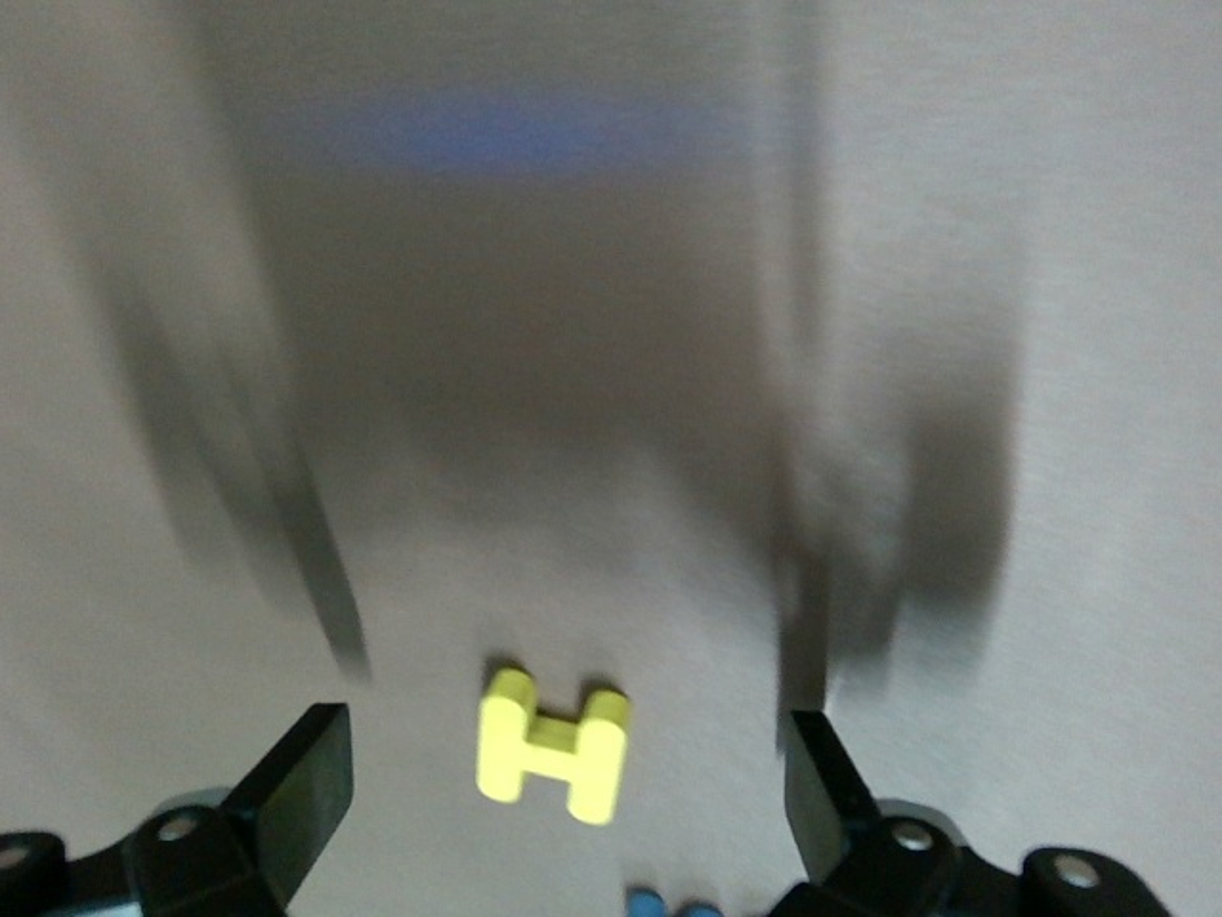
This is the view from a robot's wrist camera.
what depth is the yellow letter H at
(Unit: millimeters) I'd estimate 145 mm.
